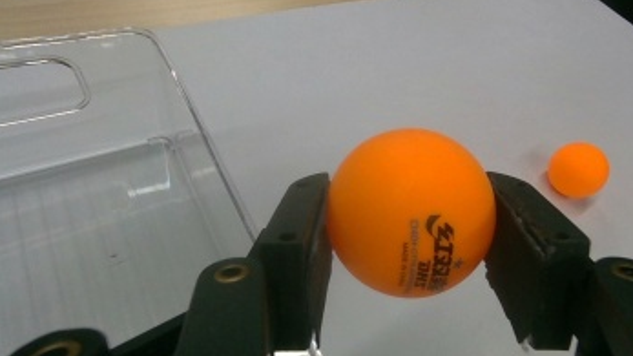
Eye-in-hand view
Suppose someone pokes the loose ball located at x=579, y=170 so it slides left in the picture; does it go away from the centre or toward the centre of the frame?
toward the centre

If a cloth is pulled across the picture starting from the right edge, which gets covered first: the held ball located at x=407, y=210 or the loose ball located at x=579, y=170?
the loose ball

